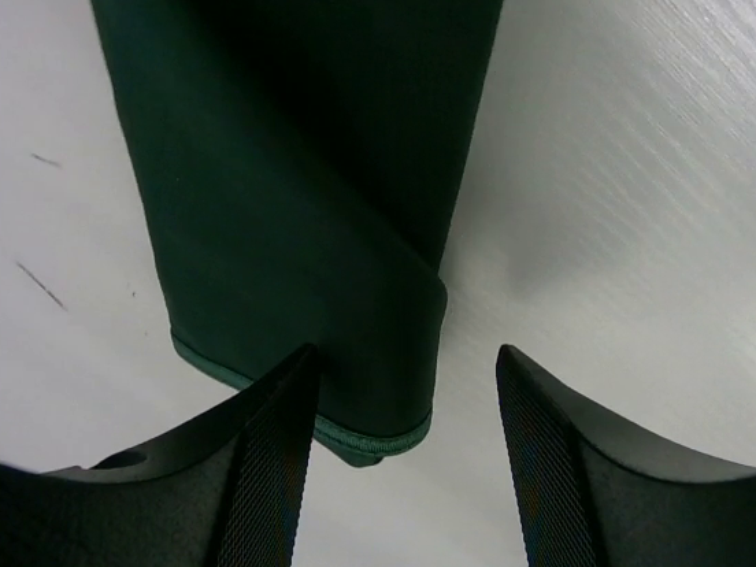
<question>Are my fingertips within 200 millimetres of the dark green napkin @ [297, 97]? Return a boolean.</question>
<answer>True</answer>
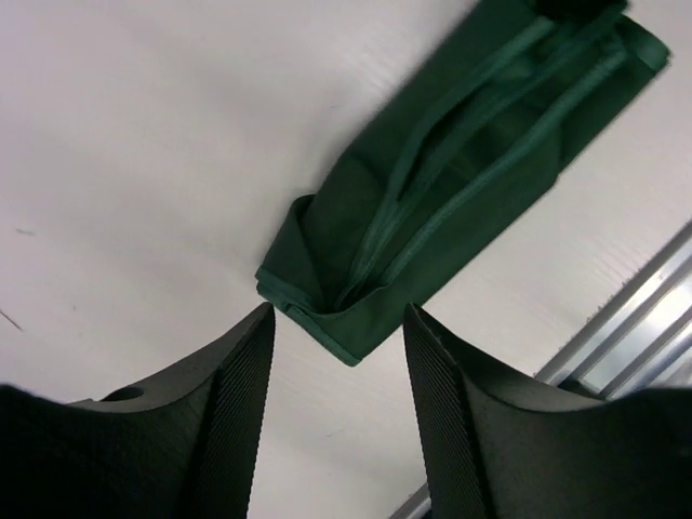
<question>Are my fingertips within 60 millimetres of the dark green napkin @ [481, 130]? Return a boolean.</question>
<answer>False</answer>
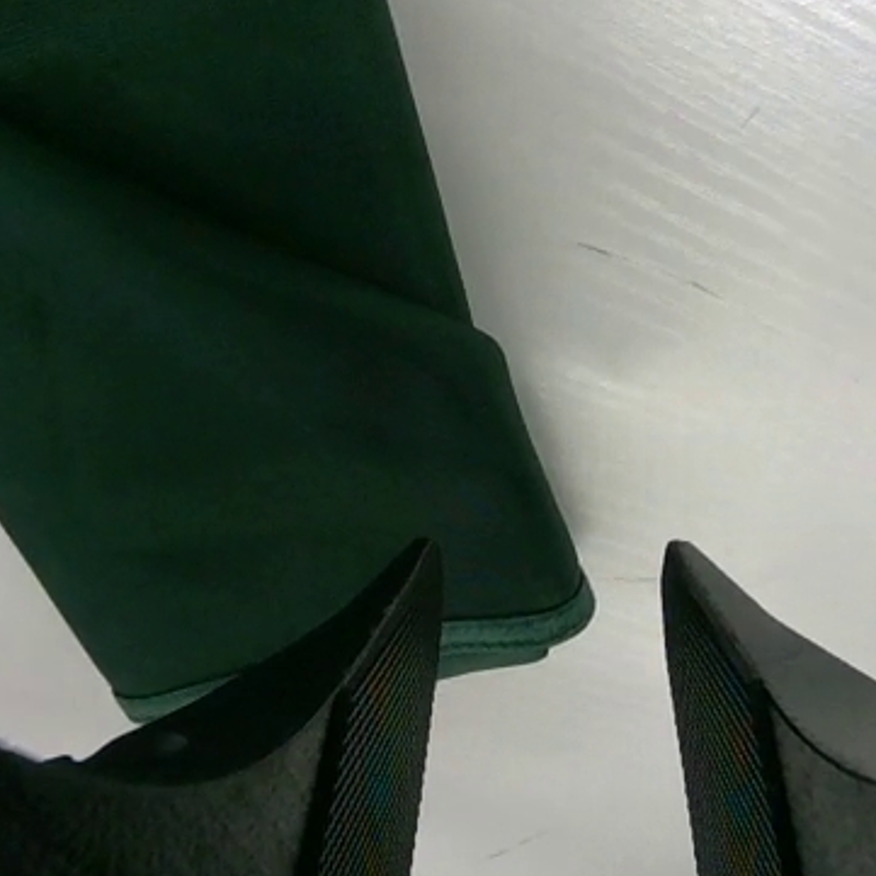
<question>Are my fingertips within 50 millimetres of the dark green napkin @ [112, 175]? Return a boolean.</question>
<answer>False</answer>
